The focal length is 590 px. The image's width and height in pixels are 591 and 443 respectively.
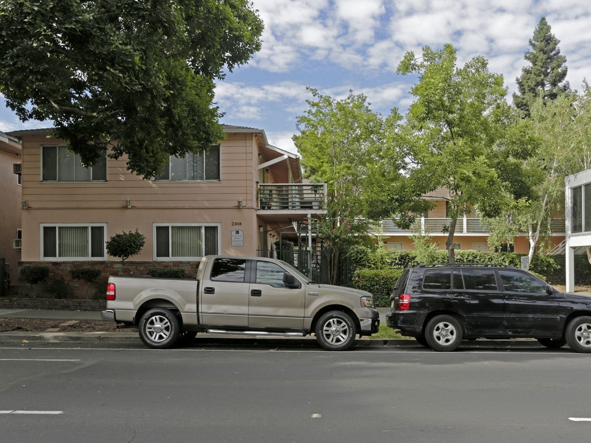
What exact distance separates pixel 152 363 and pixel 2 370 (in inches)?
85.1

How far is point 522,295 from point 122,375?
7498 mm

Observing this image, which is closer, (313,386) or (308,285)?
(313,386)

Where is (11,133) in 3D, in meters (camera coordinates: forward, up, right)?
(20.19, 3.04, -9.79)

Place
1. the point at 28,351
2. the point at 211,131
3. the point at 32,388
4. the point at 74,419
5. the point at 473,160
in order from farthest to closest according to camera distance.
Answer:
the point at 473,160
the point at 211,131
the point at 28,351
the point at 32,388
the point at 74,419

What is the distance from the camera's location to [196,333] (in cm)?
1280

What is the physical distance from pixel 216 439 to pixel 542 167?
28.8 metres

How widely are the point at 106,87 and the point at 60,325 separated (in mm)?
5976

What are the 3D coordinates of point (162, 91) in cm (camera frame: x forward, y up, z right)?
(1126, 249, -255)

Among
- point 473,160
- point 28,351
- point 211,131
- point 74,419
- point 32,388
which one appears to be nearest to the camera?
point 74,419

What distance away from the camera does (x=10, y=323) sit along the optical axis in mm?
14320

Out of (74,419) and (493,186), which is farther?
(493,186)

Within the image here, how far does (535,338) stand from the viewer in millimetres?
11328

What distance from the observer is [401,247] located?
137 feet

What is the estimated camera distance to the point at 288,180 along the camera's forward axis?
2952cm

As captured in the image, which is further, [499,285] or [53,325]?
[53,325]

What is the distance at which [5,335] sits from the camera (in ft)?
41.3

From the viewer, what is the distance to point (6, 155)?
23.2 metres

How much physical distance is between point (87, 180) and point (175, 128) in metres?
8.79

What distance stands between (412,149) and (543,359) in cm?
777

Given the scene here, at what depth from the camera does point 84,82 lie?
13758 mm

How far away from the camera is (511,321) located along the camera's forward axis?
439 inches

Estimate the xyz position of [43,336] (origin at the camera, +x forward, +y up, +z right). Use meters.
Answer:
(12.59, -2.48, -5.42)
